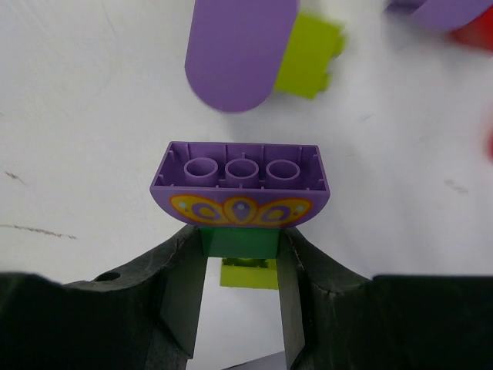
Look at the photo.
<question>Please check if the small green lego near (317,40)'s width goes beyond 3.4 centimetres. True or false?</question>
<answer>false</answer>
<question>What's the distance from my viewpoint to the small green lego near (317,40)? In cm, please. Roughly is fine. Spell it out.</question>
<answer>twelve centimetres</answer>
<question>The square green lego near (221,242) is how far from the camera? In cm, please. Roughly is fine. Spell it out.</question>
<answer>thirteen centimetres</answer>
